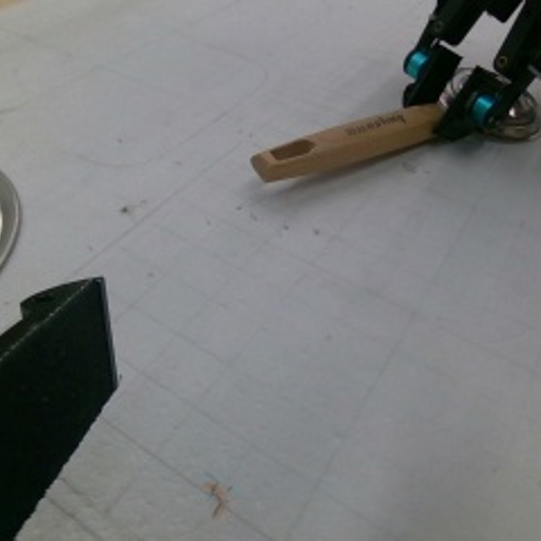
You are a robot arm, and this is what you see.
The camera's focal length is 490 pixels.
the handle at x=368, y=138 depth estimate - 252 mm.
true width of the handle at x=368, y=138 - 20 mm.
